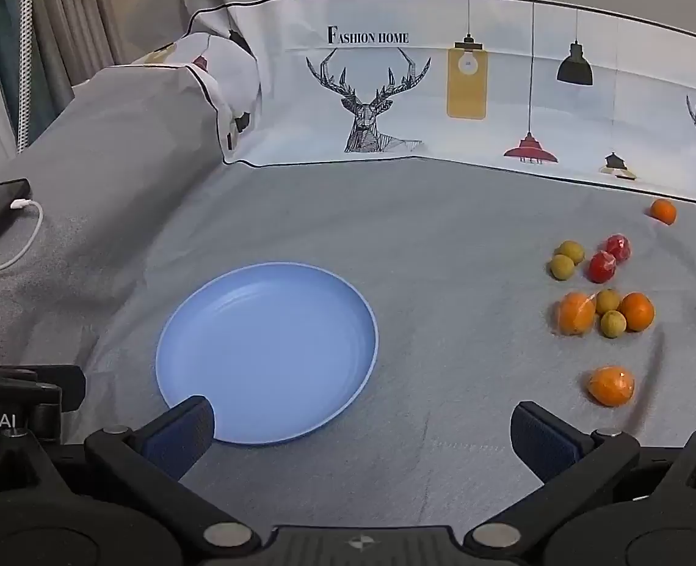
Q: is the surface at <450, 80> more distant from the lens than the surface at <65, 308>
(yes/no)
A: yes
Q: is the surface at <637, 480> more distant from the lens than the surface at <79, 122>
(yes/no)
A: no
Q: is the surface at <385, 513> more distant from the lens than the surface at <210, 121>
(yes/no)
A: no
Q: How far does the surface at <379, 349> lie from the point of view of this shot? Answer in a sentence.
A: Seen from the camera, the surface at <379, 349> lies at a depth of 40.5cm.
Q: The surface at <637, 480> is how far from the surface at <450, 80>? Answer in a sentence.
A: The distance of the surface at <450, 80> from the surface at <637, 480> is about 66.9cm.
